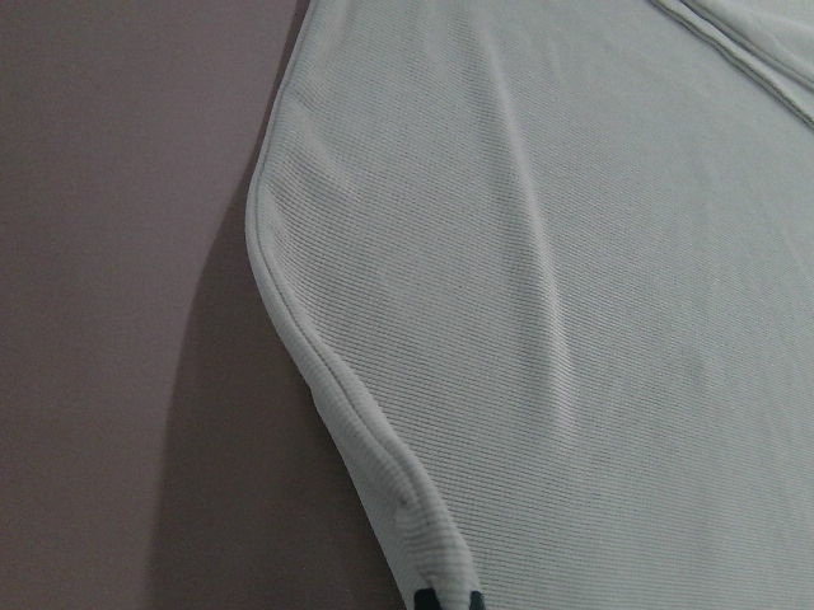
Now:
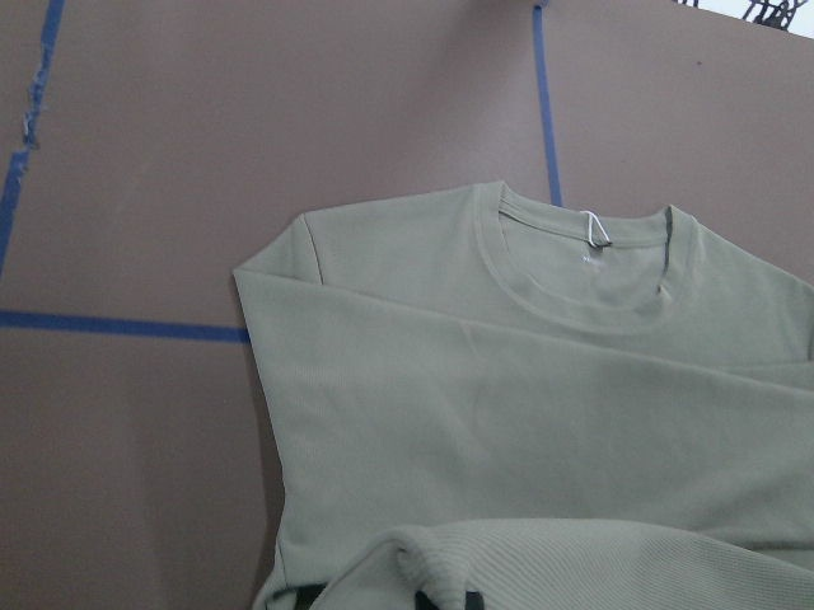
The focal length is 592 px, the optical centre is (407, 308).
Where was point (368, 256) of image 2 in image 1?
out of view
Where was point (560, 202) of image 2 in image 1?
out of view
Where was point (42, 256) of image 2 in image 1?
out of view
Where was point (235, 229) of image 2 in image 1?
out of view
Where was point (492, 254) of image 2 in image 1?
out of view
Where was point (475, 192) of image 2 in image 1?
out of view
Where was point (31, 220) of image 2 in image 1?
out of view
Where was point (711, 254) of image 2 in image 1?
out of view
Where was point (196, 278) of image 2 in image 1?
out of view
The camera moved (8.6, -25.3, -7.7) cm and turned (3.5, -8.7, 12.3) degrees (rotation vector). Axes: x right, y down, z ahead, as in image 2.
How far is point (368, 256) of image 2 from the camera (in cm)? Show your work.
In image 1: out of view, so can't triangulate
Depth by eye ~ 43.5 cm
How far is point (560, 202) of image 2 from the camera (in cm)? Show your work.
In image 1: out of view, so can't triangulate
Depth by eye ~ 50.1 cm
